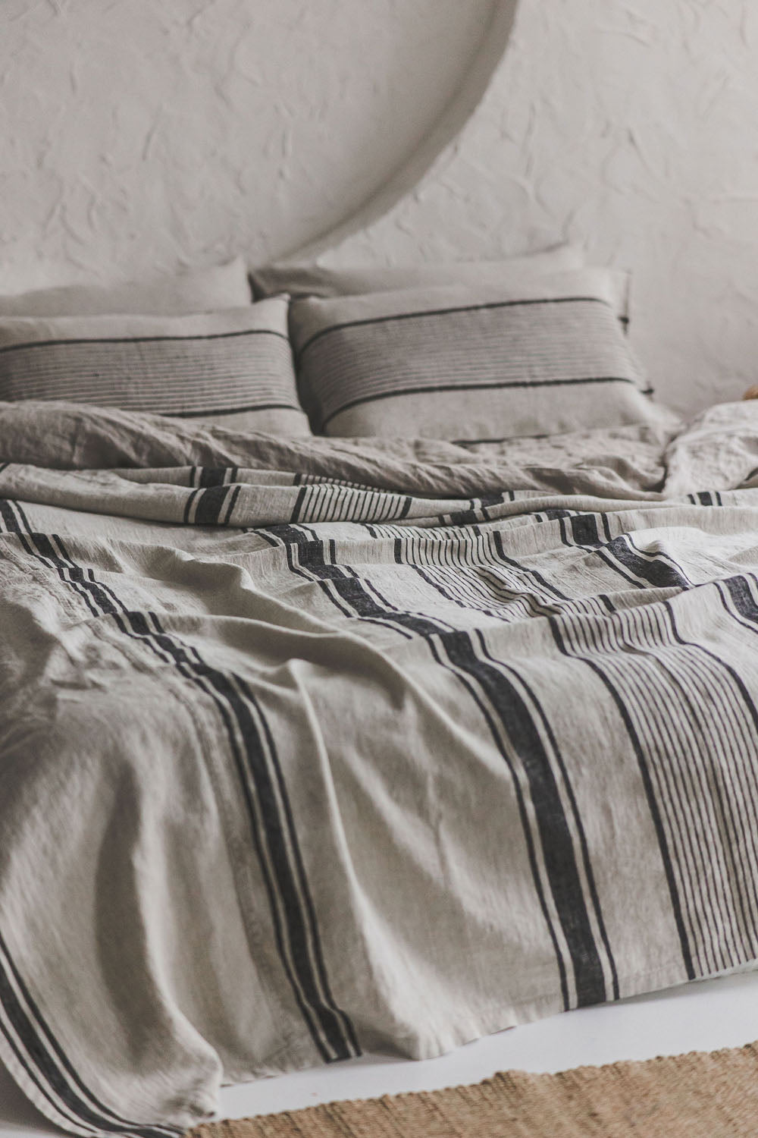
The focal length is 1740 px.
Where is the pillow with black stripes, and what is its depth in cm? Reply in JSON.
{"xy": [471, 361], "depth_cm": 327.5}
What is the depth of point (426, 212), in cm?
376.8
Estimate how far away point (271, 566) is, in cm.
228.5
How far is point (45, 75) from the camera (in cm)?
354.6
